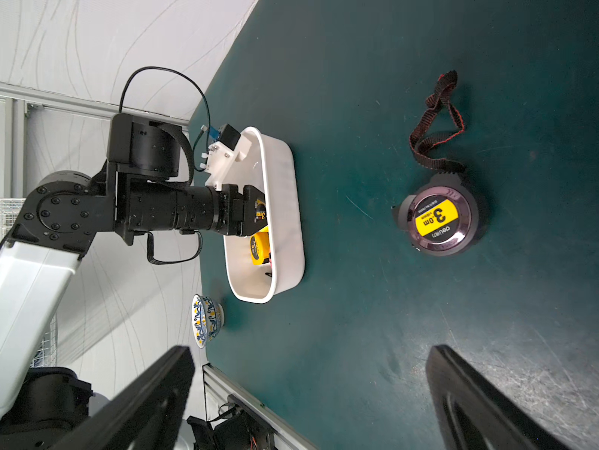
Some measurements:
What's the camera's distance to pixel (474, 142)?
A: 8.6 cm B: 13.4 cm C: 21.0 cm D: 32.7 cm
C
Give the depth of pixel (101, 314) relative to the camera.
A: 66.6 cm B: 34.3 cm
A
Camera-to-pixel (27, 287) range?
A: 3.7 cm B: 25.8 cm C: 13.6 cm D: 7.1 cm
B
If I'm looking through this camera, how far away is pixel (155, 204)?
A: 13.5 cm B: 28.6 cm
B
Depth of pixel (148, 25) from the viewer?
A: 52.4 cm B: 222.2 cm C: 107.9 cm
A
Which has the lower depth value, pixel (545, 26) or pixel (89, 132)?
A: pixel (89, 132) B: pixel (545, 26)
B
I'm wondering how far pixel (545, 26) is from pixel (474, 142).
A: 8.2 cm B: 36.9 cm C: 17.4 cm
A
